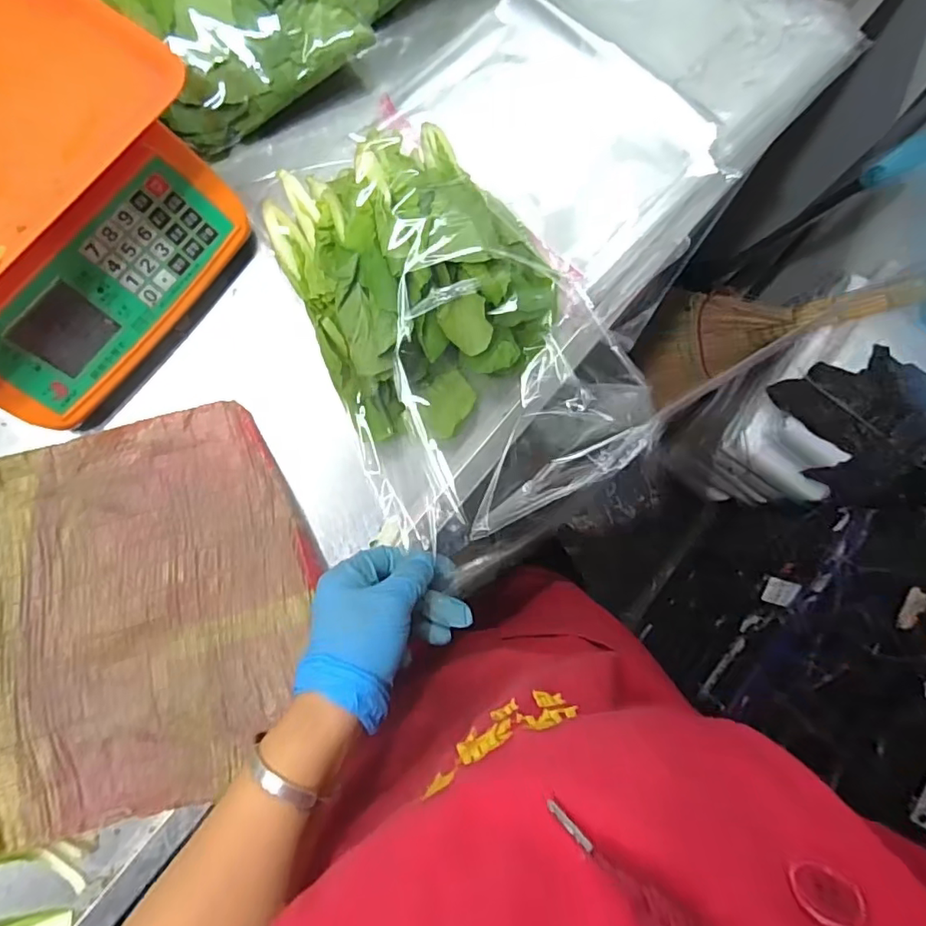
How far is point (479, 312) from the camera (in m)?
0.38
